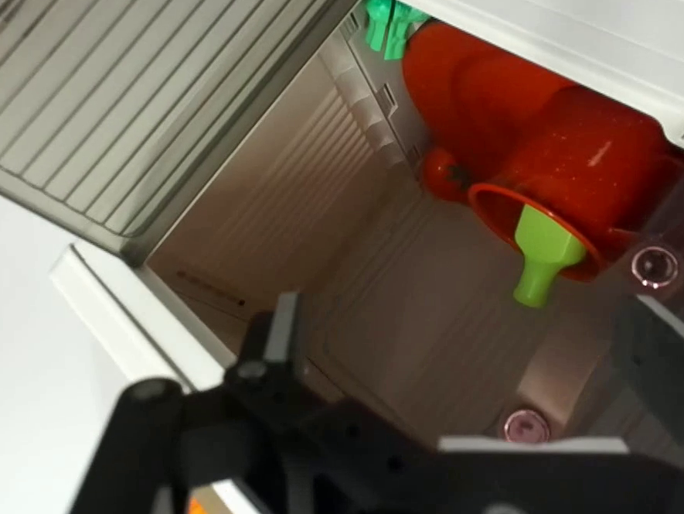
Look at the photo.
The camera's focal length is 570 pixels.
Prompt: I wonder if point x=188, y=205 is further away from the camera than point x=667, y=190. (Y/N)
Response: Y.

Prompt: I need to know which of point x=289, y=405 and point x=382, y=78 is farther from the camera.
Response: point x=382, y=78

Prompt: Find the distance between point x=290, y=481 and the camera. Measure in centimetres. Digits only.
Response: 9.9

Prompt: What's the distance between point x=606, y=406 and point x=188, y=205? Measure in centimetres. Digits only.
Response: 22.7

